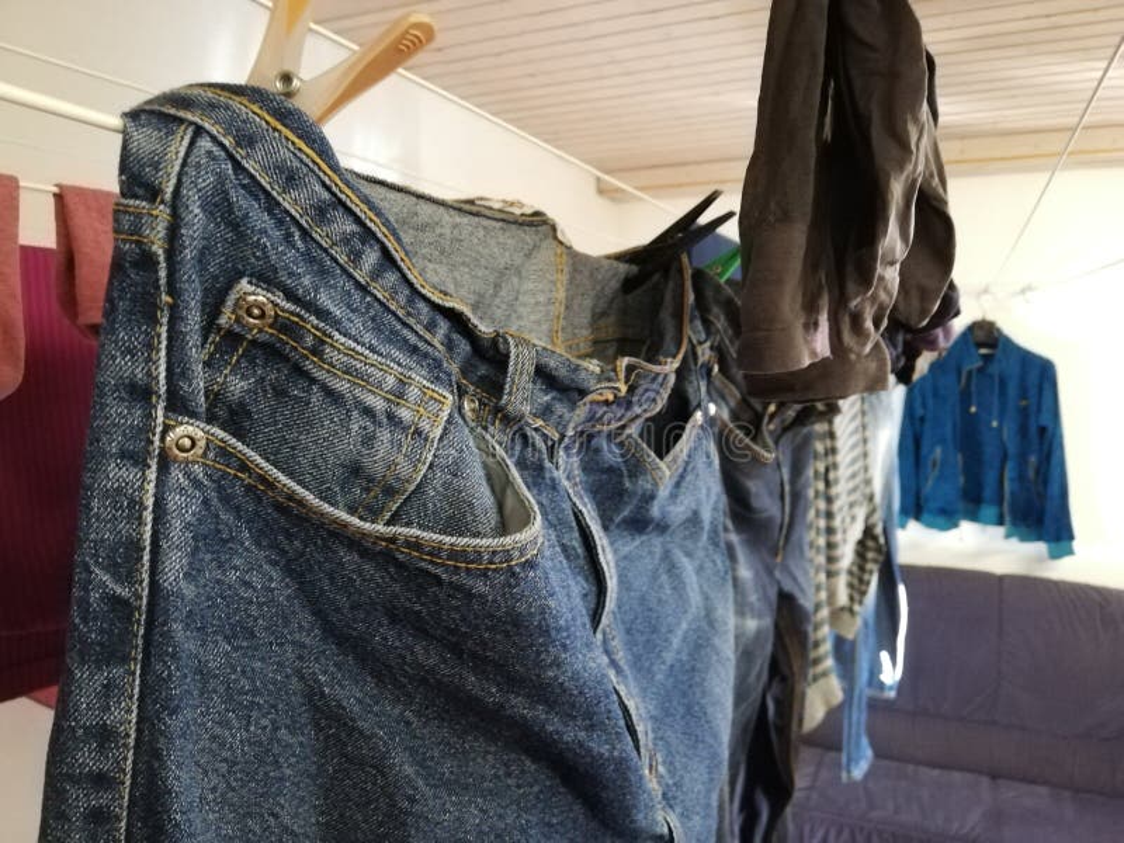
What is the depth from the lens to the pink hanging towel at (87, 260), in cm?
49.6
